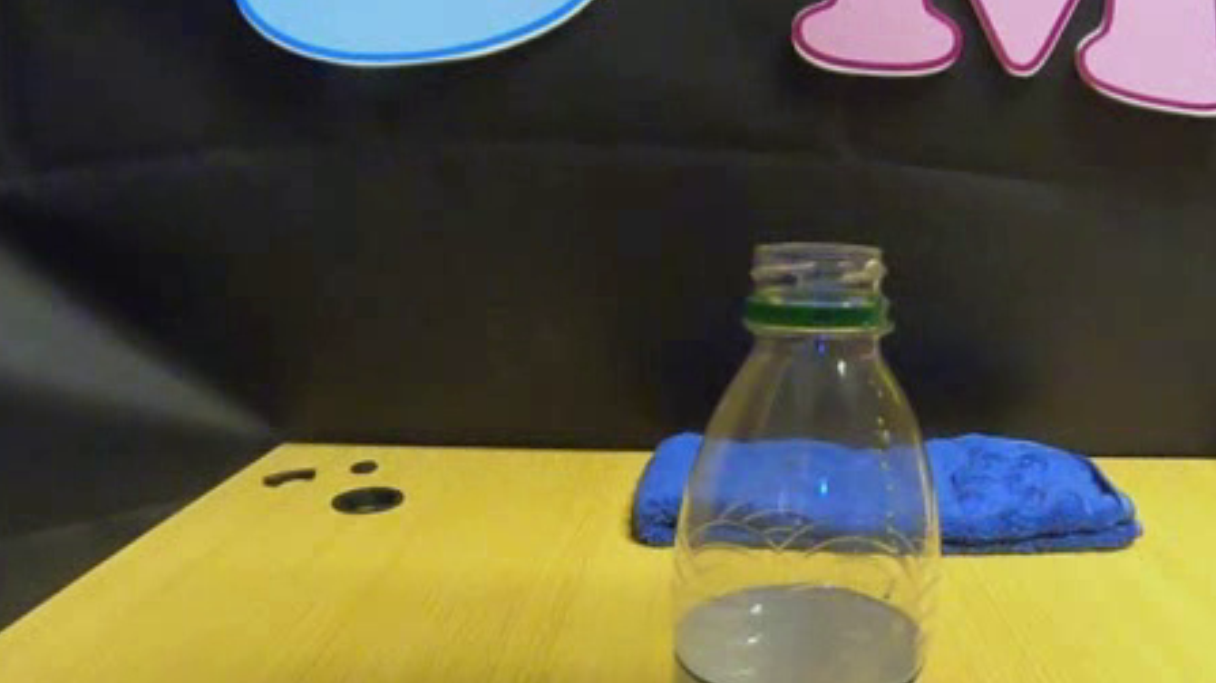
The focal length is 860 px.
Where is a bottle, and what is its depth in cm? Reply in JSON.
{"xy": [803, 507], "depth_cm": 15.3}
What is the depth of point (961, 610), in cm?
40.0
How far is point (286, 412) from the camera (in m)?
0.597
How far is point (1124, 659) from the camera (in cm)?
34.7
